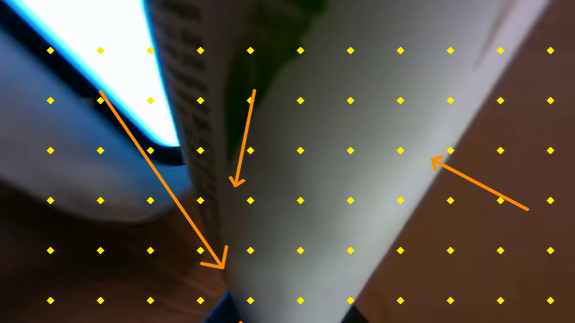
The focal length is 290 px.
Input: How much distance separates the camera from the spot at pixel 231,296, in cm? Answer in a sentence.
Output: The distance between the camera and the spot at pixel 231,296 comes out to 6.8 cm.
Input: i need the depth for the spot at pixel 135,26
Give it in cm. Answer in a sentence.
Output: The depth of the spot at pixel 135,26 is 7.6 cm.
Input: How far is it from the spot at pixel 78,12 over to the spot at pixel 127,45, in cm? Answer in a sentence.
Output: The real-world distance between the spot at pixel 78,12 and the spot at pixel 127,45 is approximately 1.2 cm.
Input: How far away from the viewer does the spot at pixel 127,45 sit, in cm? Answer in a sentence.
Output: Along the camera's viewing axis, the spot at pixel 127,45 is 7.6 cm out.
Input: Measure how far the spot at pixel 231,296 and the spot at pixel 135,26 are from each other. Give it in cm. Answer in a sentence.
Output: The vector from the spot at pixel 231,296 to the spot at pixel 135,26 has a length of 7.3 cm.
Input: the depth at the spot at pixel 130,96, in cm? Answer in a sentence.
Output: Along the camera's viewing axis, the spot at pixel 130,96 is 8.0 cm out.
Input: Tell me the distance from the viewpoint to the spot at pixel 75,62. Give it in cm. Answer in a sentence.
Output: In this image, the depth of the spot at pixel 75,62 is roughly 7.1 cm.
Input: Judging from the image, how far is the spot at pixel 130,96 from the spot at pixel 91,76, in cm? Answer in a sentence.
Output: As the crow flies, the spot at pixel 130,96 to the spot at pixel 91,76 is 1.0 cm.
